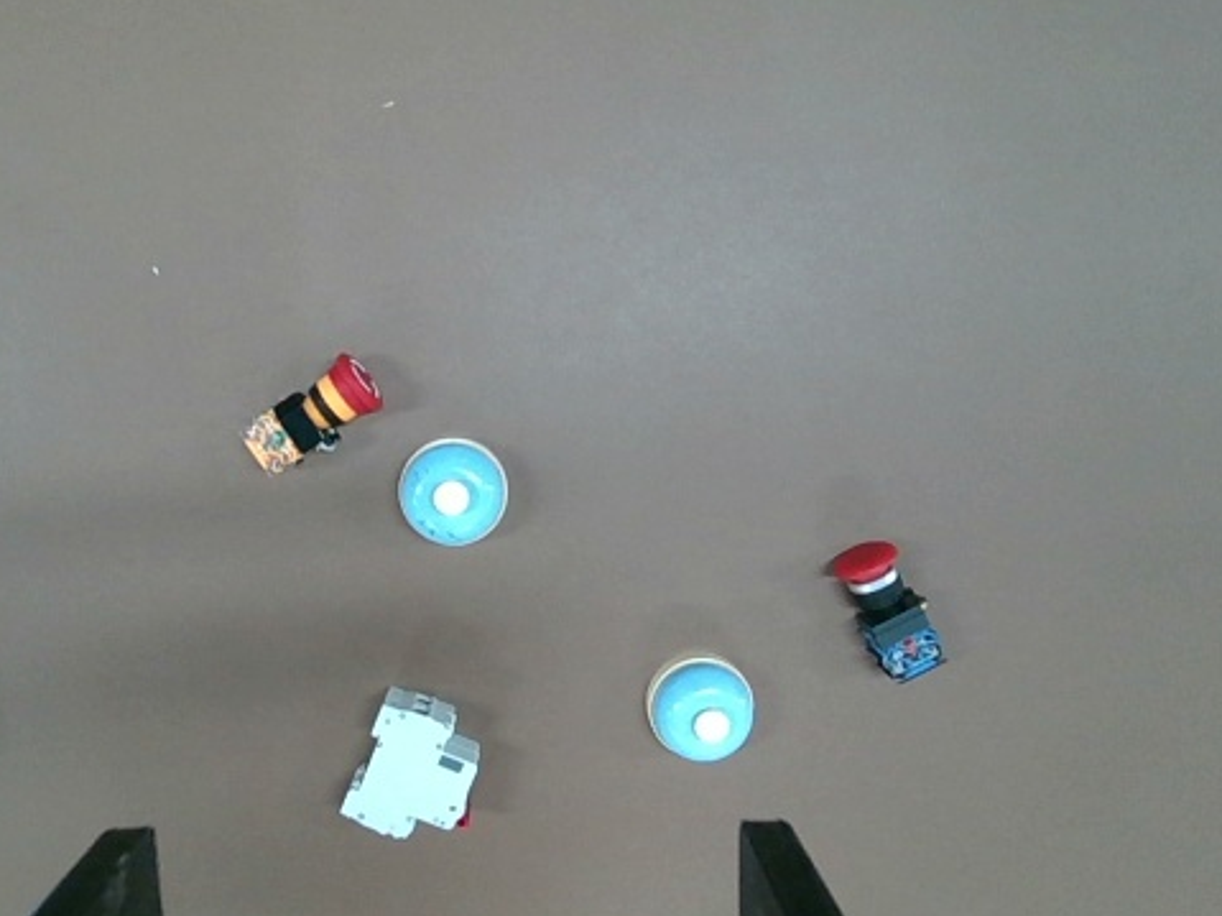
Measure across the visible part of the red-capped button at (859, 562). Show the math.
Physical span ~ 3.6 cm
Opposite edges: (832, 562), (896, 562)
Span in the image = 896 - 832 = 64 px
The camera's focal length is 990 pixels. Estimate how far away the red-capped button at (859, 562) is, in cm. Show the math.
Distance from the camera = focal length * physical span / span in the image = 990 * 3.6 / 64 = 55.7 cm
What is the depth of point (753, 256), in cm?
57.0
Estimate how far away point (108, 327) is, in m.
0.580
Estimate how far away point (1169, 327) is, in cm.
57.1
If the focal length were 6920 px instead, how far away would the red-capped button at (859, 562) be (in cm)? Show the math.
Distance from the camera = focal length * physical span / span in the image = 6920 * 3.6 / 64 = 389.2 cm
